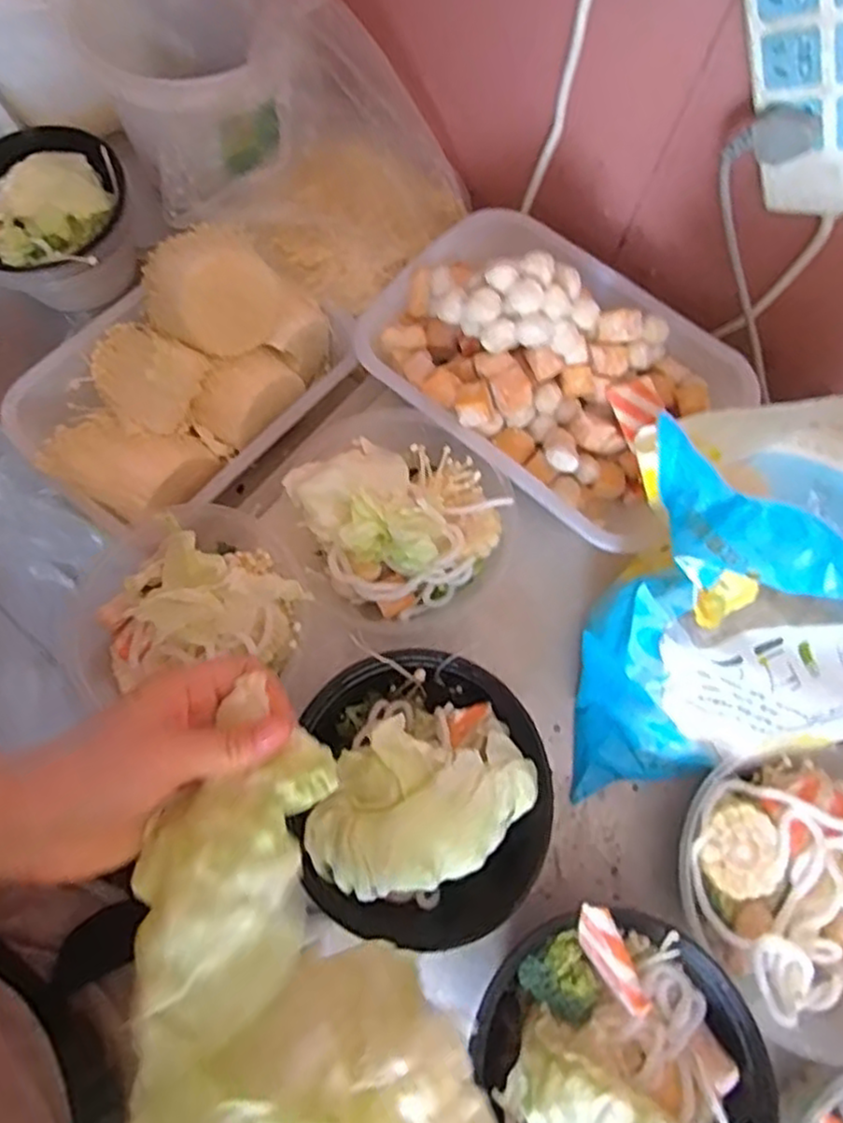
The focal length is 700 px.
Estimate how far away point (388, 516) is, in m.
0.481
